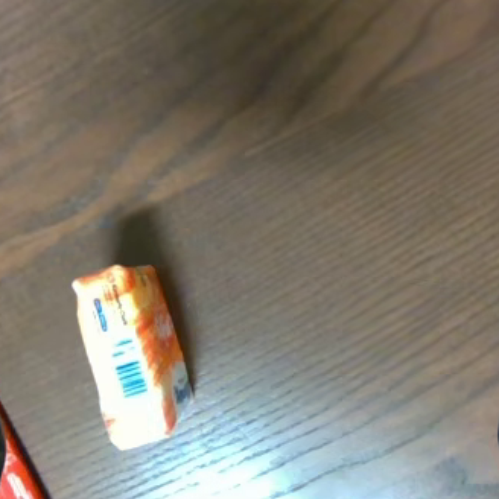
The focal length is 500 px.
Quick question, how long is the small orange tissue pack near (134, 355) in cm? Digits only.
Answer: 7.4
